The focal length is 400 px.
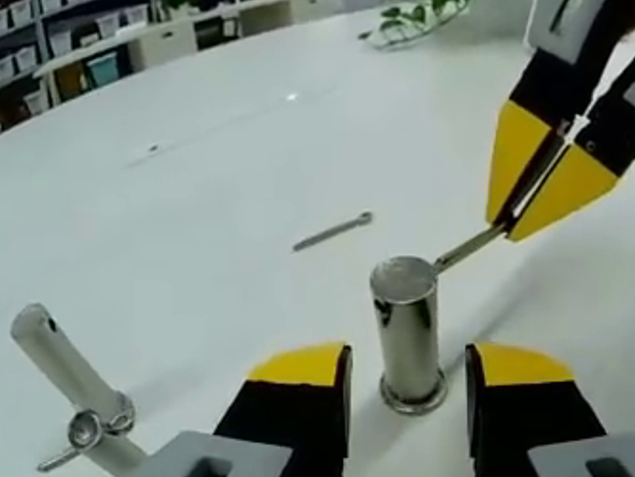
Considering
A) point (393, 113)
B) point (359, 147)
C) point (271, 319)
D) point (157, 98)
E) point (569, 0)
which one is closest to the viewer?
point (569, 0)

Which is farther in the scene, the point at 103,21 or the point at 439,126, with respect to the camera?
the point at 103,21

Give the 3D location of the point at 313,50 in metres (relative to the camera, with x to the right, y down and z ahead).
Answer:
(-0.017, -0.355, 0.715)

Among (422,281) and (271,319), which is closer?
(422,281)

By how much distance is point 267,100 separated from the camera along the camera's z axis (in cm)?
48.9

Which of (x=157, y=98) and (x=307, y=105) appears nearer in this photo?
(x=307, y=105)

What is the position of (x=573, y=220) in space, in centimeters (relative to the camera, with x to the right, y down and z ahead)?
(15.2, -0.6, 20.8)

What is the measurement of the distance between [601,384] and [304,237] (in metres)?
0.181

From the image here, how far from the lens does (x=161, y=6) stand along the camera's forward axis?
2.750 metres

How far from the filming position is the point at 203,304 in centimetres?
21.5

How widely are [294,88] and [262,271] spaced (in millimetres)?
354

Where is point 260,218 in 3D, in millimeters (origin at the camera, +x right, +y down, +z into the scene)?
(-39, -13, 273)

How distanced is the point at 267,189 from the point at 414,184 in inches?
4.29

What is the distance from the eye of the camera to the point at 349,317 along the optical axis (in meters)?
0.191

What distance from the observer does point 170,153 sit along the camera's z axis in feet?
1.306

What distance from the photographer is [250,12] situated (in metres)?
3.243

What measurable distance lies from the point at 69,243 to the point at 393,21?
0.588 metres

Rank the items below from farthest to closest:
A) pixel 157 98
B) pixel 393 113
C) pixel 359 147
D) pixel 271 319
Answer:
pixel 157 98, pixel 393 113, pixel 359 147, pixel 271 319

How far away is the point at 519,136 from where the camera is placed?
0.126 metres

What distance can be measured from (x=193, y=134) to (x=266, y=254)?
9.95 inches

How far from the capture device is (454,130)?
0.332 metres

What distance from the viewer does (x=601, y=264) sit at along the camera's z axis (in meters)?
0.176

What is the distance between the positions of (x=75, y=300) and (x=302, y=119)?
0.936 feet
